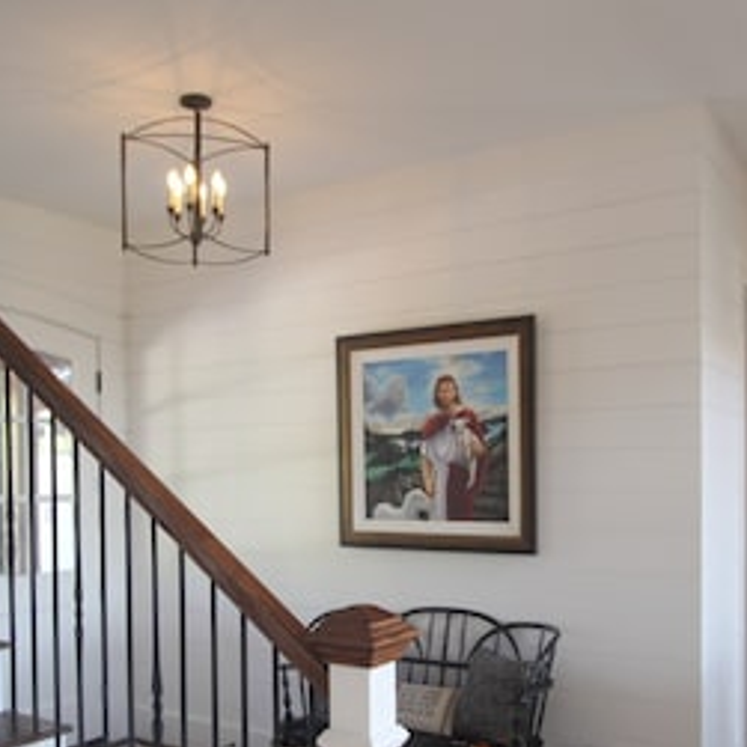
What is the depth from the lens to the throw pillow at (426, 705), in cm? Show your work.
Edge pixels: (397, 702), (455, 702)
Actual size across the line of sight ~ 24.7 cm
Size in the image = 455 - 397 = 58 px
Focal length ~ 860 px
Depth = focal length * actual size / size in the image = 860 * 24.7 / 58 = 366.2 cm
